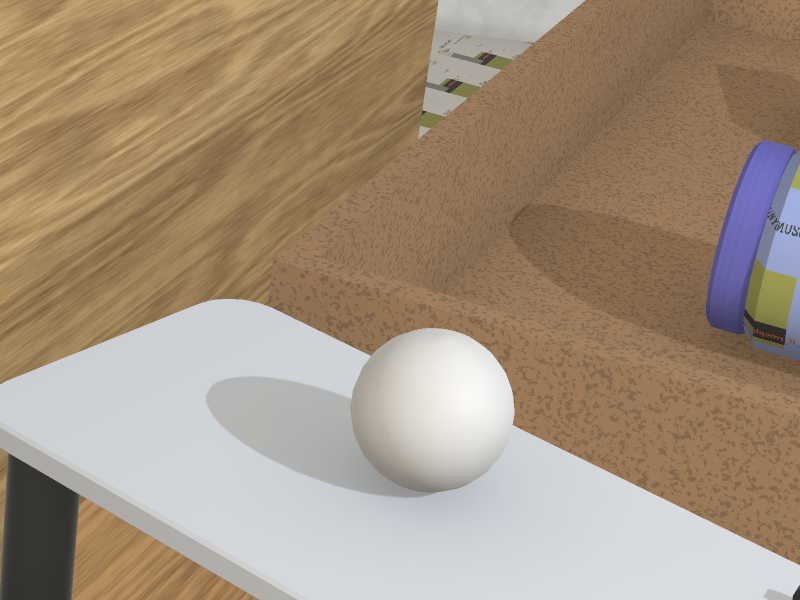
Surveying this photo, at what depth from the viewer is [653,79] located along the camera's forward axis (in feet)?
3.542

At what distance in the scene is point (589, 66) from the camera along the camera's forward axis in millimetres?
940

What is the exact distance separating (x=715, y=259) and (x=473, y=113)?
0.108 meters

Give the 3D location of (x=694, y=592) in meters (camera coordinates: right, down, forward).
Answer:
(0.074, 0.073, 0.521)

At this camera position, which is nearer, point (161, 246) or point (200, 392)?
point (200, 392)

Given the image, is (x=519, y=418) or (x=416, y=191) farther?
(x=416, y=191)

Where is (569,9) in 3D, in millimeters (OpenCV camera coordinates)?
(324, -555, 3959)

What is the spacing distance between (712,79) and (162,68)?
290mm

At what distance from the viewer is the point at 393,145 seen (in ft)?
4.615

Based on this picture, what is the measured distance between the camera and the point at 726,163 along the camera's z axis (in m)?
0.984

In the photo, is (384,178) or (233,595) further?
(384,178)

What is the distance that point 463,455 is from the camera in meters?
0.526

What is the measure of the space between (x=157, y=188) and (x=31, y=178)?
0.454ft

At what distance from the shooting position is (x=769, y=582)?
530 millimetres

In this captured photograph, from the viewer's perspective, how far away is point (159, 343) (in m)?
0.601

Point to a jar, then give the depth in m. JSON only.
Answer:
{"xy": [761, 254], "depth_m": 0.764}

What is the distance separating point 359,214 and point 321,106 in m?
0.568

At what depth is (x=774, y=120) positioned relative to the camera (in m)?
1.048
